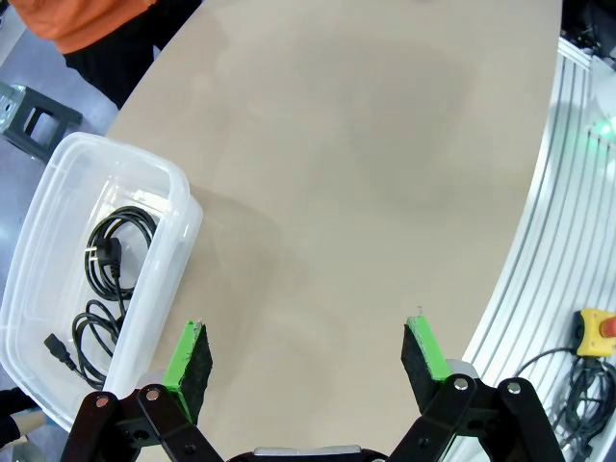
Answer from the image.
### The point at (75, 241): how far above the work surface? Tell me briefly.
Measured up from the work surface, the point at (75, 241) is at 0.026 metres.

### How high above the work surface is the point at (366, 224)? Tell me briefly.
The point at (366, 224) is 0.000 metres above the work surface.

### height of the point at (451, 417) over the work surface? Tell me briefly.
The point at (451, 417) is 0.316 metres above the work surface.

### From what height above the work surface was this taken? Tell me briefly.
The camera is 0.407 metres above the work surface.

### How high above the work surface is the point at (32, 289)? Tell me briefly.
Measured up from the work surface, the point at (32, 289) is at 0.078 metres.

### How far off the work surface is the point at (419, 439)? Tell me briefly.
The point at (419, 439) is 0.323 metres above the work surface.

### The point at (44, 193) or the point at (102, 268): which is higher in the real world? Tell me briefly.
The one that's higher is the point at (44, 193).

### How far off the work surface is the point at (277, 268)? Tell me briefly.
Measured up from the work surface, the point at (277, 268) is at 0.000 metres.

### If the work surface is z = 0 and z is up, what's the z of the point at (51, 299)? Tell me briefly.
The point at (51, 299) is 0.040 metres above the work surface.

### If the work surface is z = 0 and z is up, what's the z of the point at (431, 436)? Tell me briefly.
Measured up from the work surface, the point at (431, 436) is at 0.323 metres.

